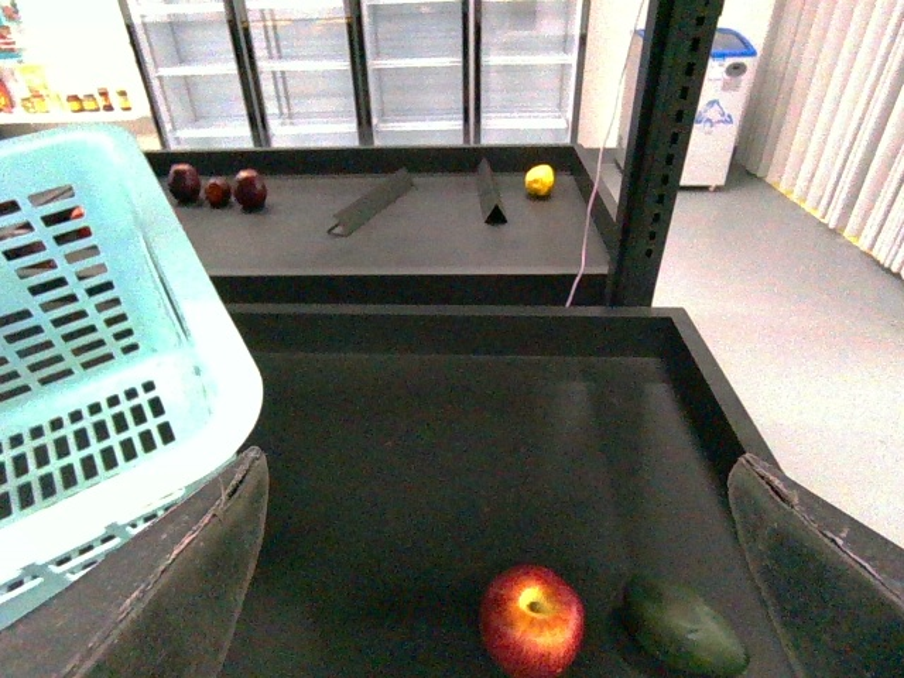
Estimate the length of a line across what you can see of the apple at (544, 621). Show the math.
Actual size ≈ 7.9 cm
Opposite edges: (480, 621), (584, 621)
Apparent size = 584 − 480 = 104 px
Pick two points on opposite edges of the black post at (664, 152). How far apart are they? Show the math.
Actual size ≈ 6.9 cm
Opposite edges: (628, 147), (686, 156)
Apparent size = √((686 − 628)² + (156 − 147)²) = 59 px
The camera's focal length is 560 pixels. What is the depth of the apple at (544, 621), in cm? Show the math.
Depth = focal length × actual size / apparent size = 560 × 7.9 / 104 = 42.5 cm
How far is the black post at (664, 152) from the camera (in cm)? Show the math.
Depth = focal length × actual size / apparent size = 560 × 6.9 / 59 = 65.5 cm
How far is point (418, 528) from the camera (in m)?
0.56
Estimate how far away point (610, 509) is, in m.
0.58
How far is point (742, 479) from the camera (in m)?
0.10
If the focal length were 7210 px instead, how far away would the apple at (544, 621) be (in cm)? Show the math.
Depth = focal length × actual size / apparent size = 7210 × 7.9 / 104 = 547.7 cm
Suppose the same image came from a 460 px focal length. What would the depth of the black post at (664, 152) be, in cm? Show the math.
Depth = focal length × actual size / apparent size = 460 × 6.9 / 59 = 53.8 cm
